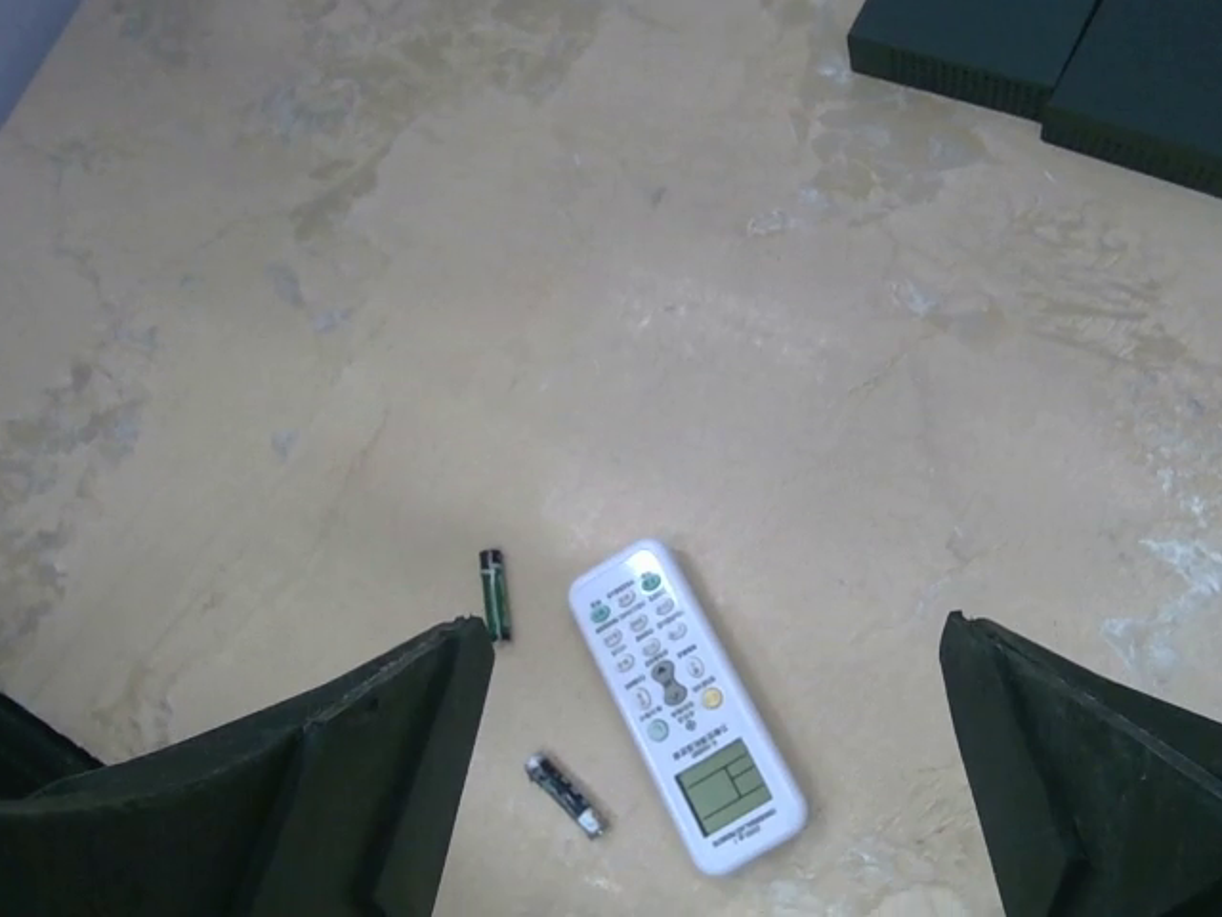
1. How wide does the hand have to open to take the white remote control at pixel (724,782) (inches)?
1.9 in
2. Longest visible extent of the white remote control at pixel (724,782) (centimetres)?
12.9 cm
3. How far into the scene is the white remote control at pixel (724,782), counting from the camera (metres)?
0.322 m
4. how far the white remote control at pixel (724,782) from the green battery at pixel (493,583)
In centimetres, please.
13.7 cm
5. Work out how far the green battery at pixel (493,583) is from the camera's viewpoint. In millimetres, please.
376 mm
